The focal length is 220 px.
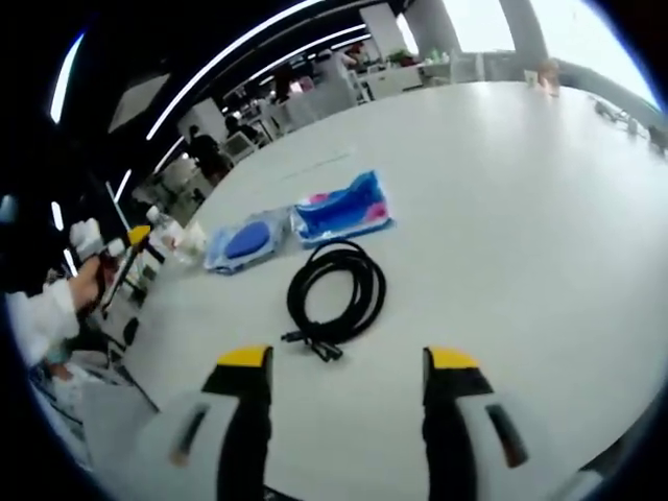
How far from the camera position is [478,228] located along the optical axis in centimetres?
20.2

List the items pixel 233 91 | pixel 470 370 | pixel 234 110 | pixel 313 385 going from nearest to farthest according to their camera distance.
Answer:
pixel 470 370 → pixel 313 385 → pixel 233 91 → pixel 234 110

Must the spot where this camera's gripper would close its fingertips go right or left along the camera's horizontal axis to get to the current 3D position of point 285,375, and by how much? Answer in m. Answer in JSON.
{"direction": "left", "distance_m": 0.068}

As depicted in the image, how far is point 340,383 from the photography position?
0.16 metres

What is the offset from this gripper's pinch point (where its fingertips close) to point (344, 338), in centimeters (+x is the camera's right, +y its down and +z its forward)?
(-1.0, 2.2, 6.1)

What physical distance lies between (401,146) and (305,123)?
1.11 m

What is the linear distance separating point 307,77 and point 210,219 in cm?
310.5

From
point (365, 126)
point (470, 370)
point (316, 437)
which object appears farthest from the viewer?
point (365, 126)

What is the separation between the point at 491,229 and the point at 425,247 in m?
0.08

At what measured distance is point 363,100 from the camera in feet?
7.80

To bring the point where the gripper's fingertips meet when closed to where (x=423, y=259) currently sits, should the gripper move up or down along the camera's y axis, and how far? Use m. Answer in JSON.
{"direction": "up", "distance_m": 0.050}

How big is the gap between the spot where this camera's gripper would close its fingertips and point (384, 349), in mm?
52

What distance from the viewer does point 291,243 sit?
1.048 feet

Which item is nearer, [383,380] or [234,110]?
[383,380]

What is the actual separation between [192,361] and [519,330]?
401 mm

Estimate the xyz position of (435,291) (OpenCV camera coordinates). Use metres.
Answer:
(0.083, 0.034, 0.181)

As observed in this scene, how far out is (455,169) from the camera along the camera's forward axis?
279 mm

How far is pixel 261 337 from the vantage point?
0.23 m

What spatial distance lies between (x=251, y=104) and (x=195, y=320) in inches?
148.38

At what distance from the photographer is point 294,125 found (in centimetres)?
125.0

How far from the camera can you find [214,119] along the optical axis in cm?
401.7

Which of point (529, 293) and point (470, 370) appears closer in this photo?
point (470, 370)

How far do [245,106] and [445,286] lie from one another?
3.95 meters

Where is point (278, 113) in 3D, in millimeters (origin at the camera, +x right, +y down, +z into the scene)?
(-797, -1718, 2191)

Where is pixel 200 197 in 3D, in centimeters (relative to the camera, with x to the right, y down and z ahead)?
(-310.8, -121.9, 393.2)

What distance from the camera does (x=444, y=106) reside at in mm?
482

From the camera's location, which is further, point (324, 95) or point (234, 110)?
point (234, 110)
